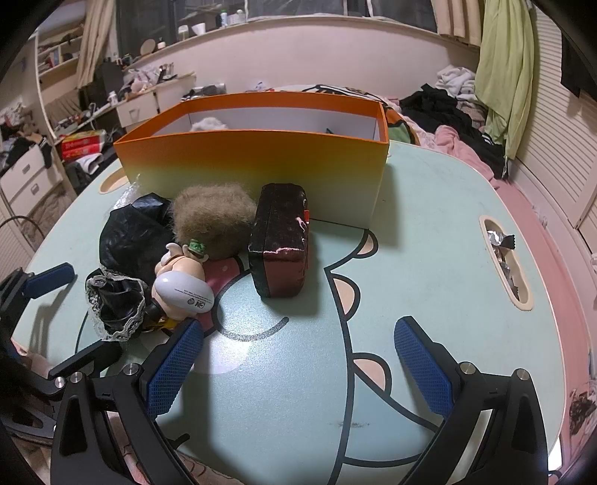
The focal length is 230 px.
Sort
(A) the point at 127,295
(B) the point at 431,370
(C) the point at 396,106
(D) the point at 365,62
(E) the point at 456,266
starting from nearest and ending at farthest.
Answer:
1. (B) the point at 431,370
2. (A) the point at 127,295
3. (E) the point at 456,266
4. (C) the point at 396,106
5. (D) the point at 365,62

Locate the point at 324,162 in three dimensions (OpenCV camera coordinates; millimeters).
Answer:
(16, -56, 132)

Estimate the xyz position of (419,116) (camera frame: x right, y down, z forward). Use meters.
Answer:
(0.520, -0.587, 0.759)

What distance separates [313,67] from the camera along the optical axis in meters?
1.034

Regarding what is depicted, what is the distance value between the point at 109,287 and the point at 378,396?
0.507ft

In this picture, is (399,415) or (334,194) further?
(334,194)

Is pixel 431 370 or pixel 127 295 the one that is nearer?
pixel 431 370

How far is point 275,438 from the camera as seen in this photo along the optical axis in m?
0.080

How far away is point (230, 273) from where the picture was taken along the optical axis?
0.141 metres

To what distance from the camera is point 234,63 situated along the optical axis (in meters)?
1.060

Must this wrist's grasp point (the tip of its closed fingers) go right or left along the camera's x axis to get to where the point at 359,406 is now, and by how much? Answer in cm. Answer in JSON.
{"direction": "right", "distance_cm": 2.8}

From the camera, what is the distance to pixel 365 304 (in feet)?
0.410

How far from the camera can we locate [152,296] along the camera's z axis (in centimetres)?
10.3

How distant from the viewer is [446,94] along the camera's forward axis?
0.795 metres

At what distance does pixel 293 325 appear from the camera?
0.389 ft

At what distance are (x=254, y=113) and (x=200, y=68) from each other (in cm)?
152.5

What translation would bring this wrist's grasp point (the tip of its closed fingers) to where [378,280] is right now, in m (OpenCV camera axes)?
(0.049, -0.020, 0.006)

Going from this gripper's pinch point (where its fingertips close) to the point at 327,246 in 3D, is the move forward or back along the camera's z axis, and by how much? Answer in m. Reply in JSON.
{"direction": "forward", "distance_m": 0.025}

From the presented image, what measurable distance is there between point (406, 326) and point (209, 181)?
0.530 ft

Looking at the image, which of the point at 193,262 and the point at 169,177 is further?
the point at 169,177

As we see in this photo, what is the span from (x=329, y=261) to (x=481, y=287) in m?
0.116

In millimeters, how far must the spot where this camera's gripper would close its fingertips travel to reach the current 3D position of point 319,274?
29

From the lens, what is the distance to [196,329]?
10.0 cm

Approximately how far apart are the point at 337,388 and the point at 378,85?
1.478 metres

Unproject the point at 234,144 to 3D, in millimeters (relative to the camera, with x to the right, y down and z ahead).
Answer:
(-41, -70, 132)

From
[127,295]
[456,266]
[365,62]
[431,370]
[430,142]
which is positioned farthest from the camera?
[365,62]

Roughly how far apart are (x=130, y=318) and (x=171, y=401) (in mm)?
50
